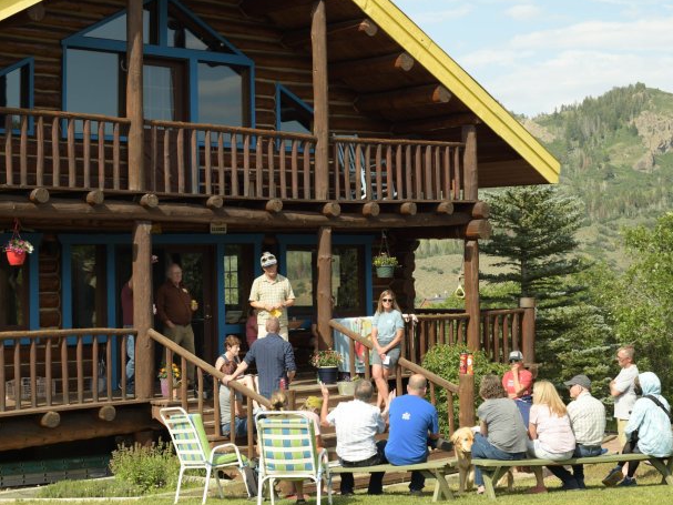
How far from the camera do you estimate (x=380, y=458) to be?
1328 centimetres

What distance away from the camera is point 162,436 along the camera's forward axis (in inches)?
662

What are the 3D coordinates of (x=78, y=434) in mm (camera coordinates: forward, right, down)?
(15738, -3349, 2357)

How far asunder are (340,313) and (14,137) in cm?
718

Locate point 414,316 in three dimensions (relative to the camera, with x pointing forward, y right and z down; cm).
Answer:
(1860, 119, 99)

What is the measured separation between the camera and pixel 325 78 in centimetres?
1813

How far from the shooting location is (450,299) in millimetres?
56206

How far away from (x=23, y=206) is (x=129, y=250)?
4202 millimetres

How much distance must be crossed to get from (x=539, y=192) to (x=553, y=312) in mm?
3466

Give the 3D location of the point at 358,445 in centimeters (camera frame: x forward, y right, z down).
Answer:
(1284, 23, 204)

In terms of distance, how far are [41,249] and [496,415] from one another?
28.1 feet

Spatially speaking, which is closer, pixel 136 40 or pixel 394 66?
pixel 136 40

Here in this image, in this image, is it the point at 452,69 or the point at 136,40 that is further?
the point at 452,69

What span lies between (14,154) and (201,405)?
482 cm

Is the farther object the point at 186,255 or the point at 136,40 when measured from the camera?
the point at 186,255

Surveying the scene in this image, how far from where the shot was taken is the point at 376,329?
17241 mm

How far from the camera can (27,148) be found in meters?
16.6

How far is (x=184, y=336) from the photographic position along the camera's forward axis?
17524mm

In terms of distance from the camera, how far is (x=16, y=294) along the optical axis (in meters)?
18.2

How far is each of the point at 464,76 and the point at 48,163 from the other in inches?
265

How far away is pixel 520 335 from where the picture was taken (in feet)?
73.5
